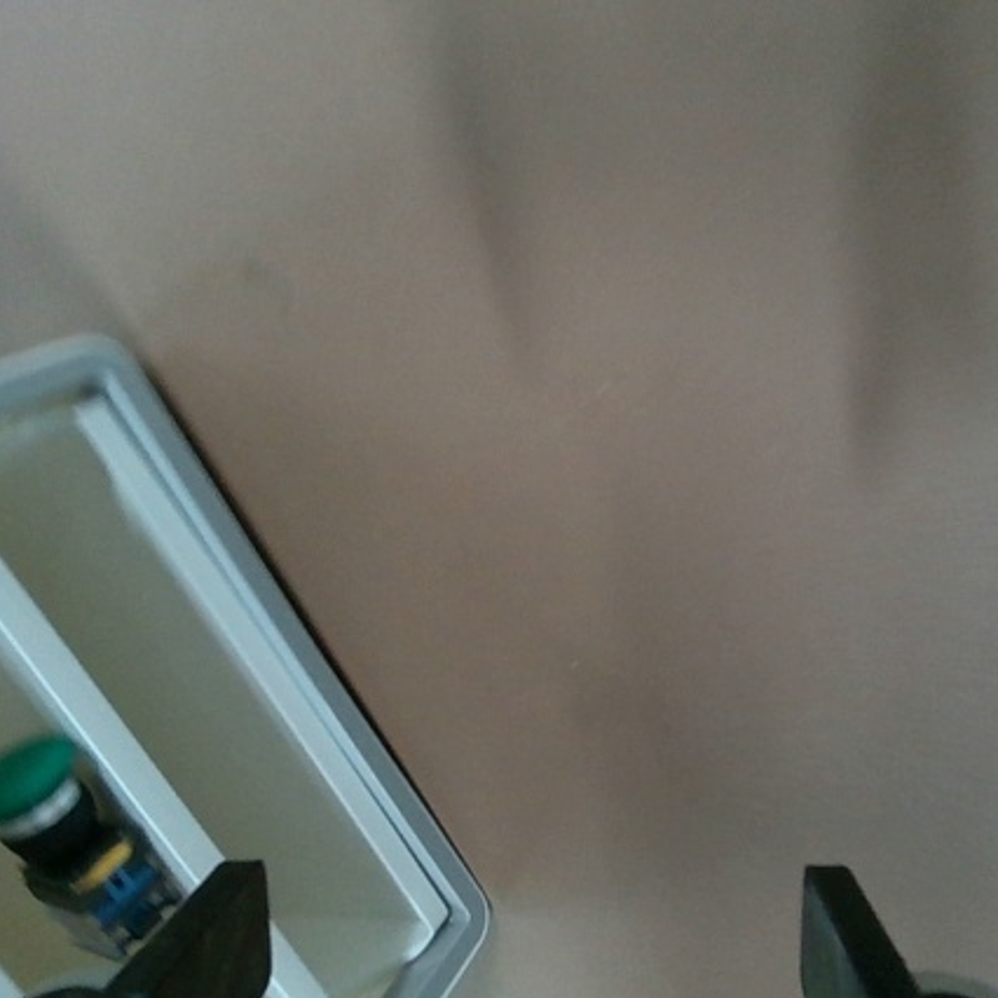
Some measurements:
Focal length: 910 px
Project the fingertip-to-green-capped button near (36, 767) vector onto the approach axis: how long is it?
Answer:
It's 5.4 inches.
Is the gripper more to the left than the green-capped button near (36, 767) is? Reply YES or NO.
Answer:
NO.
